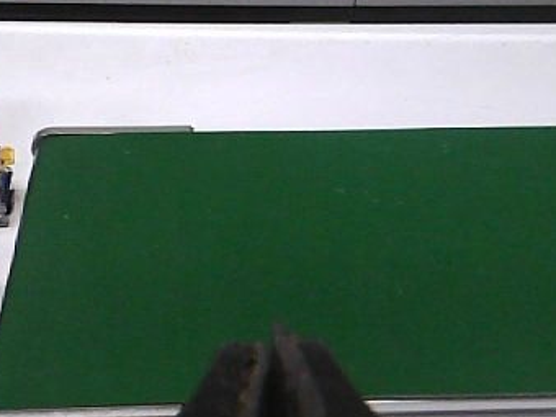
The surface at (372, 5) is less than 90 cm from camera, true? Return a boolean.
True

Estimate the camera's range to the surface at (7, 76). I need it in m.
Looks like 0.528 m.

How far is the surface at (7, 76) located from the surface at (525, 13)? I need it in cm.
Roughly 36.5 cm in a straight line.

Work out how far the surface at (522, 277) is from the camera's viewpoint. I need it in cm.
34.6 cm or so.

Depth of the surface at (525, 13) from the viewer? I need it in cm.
Roughly 58.4 cm.

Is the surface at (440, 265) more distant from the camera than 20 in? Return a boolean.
False

